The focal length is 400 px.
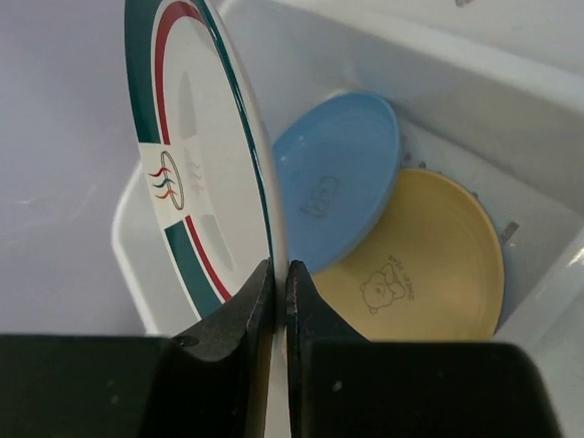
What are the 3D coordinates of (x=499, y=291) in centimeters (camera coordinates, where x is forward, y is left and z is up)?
(24.6, -13.2, -4.6)

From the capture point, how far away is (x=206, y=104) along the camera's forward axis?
7.92 inches

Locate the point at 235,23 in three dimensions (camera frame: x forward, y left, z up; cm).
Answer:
(36.3, 5.1, 17.9)

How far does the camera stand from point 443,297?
282 millimetres

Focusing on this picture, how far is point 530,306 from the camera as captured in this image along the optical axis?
0.15m

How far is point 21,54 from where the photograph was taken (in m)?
0.44

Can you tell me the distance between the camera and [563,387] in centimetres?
26.3

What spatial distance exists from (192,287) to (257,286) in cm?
15.8

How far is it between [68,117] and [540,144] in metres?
0.51

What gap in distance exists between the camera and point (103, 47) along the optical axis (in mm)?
483

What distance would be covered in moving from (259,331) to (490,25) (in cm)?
40.2

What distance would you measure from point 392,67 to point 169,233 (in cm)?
18.9

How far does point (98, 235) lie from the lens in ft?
1.88

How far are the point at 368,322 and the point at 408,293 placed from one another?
1.75 inches

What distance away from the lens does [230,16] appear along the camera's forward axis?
358 mm

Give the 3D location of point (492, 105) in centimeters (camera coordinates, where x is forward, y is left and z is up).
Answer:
(20.7, -10.6, 6.0)

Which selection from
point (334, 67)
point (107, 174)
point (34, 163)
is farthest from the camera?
point (107, 174)

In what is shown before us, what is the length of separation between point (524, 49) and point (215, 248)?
0.32m

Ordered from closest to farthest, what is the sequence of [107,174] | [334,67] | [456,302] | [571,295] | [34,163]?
[571,295]
[456,302]
[334,67]
[34,163]
[107,174]

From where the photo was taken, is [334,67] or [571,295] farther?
[334,67]

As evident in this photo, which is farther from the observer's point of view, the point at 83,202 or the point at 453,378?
the point at 83,202

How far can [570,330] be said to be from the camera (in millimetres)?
268

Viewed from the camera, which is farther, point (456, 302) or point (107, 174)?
point (107, 174)
